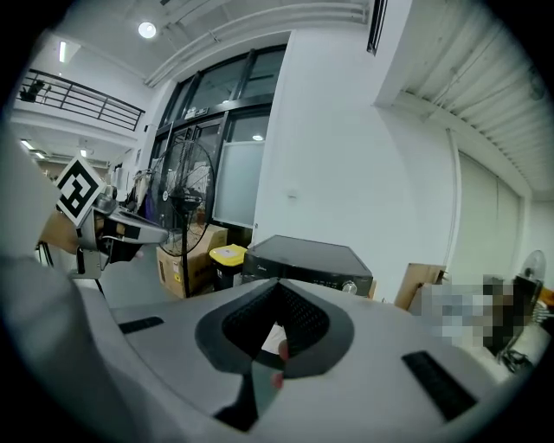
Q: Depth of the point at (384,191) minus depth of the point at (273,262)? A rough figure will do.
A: around 20 inches
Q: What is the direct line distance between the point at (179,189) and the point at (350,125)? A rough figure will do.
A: around 65 inches
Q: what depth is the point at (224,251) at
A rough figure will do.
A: around 50 inches
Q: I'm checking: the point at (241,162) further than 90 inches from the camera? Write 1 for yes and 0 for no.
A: 0
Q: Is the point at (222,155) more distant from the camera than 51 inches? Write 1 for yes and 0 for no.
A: 1
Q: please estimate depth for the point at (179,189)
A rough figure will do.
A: around 30 inches
